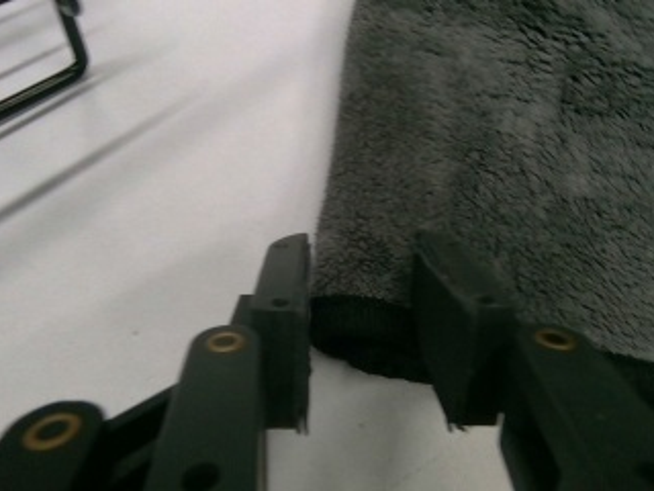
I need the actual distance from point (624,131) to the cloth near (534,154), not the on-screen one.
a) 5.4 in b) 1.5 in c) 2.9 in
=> b)
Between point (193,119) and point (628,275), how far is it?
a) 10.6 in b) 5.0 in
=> b)
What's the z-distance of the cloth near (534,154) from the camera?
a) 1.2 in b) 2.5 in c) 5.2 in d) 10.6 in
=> c)
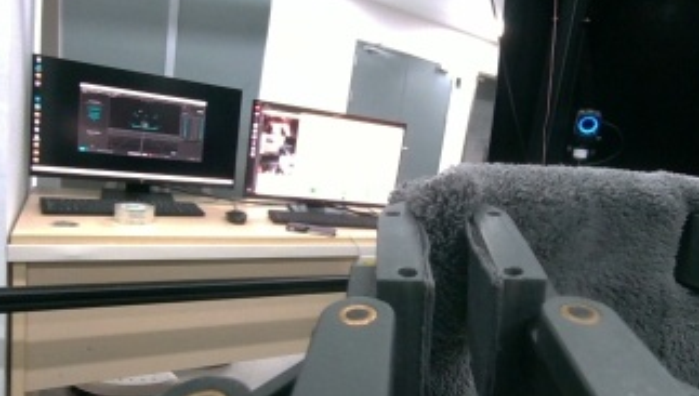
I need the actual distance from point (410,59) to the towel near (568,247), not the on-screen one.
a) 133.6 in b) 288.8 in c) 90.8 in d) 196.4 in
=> d)
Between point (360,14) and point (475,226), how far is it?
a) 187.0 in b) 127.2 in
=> a)
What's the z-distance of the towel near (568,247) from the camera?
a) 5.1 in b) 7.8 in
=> a)
